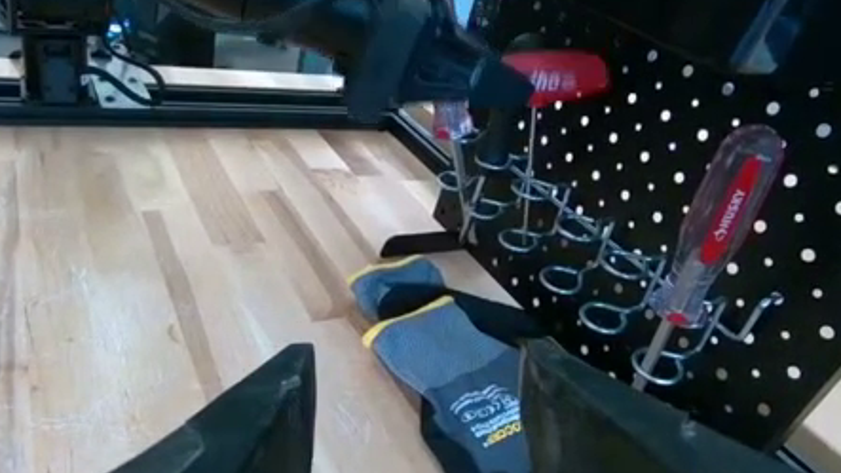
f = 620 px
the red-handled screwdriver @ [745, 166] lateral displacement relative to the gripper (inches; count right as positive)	5.6
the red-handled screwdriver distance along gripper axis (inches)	5.8
